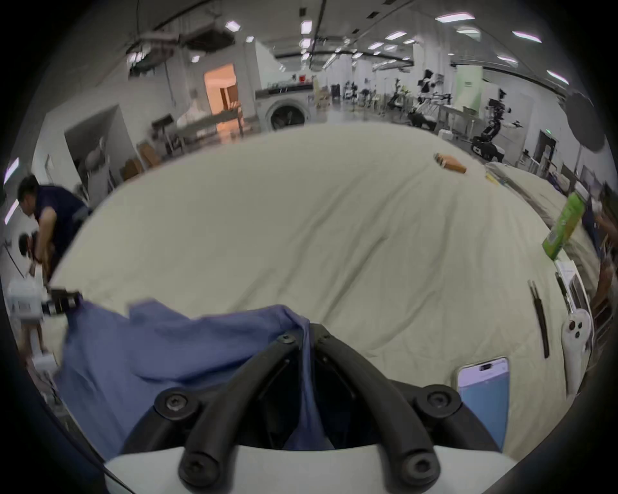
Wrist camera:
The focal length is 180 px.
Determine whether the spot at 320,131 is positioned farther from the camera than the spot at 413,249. Yes.
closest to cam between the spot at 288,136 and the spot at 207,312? The spot at 207,312.
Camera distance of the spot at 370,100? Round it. Approximately 567 cm.
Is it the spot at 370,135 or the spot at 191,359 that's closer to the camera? The spot at 191,359.
